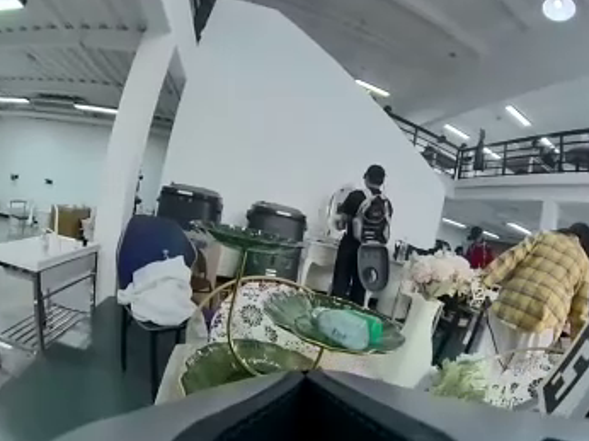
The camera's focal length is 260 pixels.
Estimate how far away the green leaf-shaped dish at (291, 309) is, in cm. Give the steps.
Physical size ≈ 19.1 cm
Edge pixels: (267, 301), (399, 345)
Size in pixels = √((399 − 267)² + (345 − 301)²) = 139 px
Distance = focal length × physical size / size in pixels = 260 × 19.1 / 139 = 35.7 cm
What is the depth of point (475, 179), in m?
4.662
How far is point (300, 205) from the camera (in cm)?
304.6
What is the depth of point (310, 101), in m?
2.904
